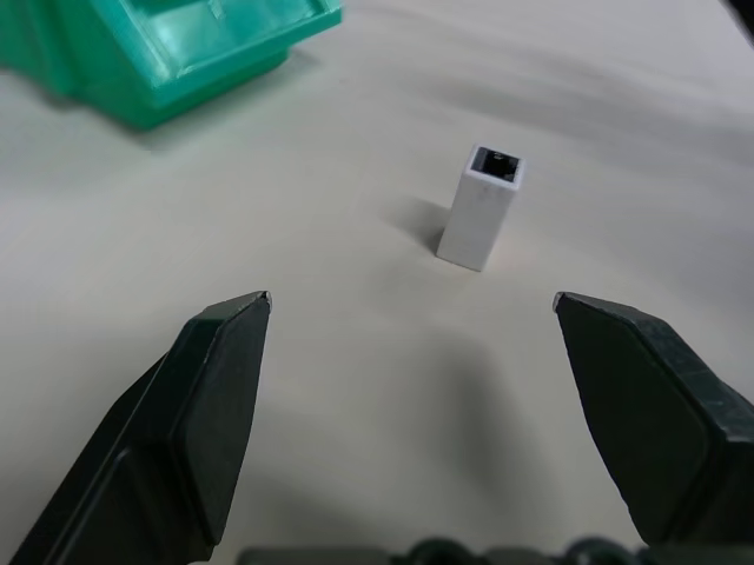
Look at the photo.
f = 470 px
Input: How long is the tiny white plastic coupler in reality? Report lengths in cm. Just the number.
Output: 3.7
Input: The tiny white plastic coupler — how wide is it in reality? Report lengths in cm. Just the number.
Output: 1.6
